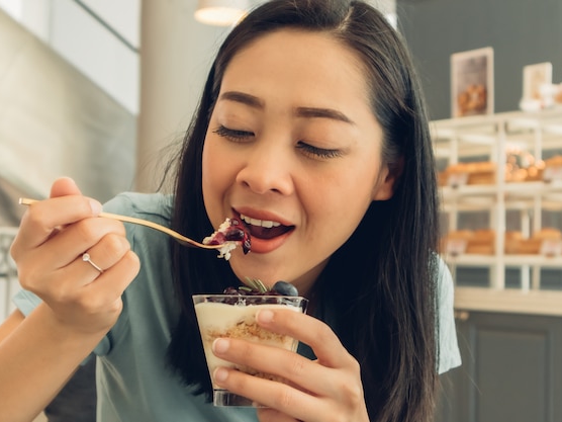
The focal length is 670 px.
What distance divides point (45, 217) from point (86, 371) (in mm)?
1055

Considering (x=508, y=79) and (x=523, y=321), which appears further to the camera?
(x=508, y=79)

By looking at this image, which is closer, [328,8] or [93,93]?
[328,8]

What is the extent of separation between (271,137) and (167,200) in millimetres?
470

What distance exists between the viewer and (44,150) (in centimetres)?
534

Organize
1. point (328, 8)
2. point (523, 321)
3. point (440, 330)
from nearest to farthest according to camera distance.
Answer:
point (328, 8) → point (440, 330) → point (523, 321)

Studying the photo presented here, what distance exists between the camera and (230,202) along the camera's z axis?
1.21 metres

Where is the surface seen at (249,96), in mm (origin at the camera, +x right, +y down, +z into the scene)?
(-56, -202, 1180)

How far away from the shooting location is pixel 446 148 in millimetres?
4920

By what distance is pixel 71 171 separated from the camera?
5609 mm

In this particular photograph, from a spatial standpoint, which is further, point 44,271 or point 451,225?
point 451,225

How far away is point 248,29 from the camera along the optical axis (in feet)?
4.35

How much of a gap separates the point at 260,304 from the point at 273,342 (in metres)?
0.07

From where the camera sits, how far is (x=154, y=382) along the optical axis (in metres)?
1.31

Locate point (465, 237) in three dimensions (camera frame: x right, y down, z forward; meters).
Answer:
(1.24, 0.18, 4.50)

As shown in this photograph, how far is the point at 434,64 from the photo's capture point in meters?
6.57

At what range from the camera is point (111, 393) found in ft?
4.53

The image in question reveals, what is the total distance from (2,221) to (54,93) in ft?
4.01

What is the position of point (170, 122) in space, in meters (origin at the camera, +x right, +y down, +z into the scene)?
(-0.77, -0.61, 4.62)

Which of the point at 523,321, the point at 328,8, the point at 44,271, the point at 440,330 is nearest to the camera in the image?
the point at 44,271

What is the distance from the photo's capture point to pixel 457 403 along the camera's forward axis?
4255 mm

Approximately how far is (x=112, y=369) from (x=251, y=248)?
0.43 metres

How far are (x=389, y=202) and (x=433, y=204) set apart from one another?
0.10 m
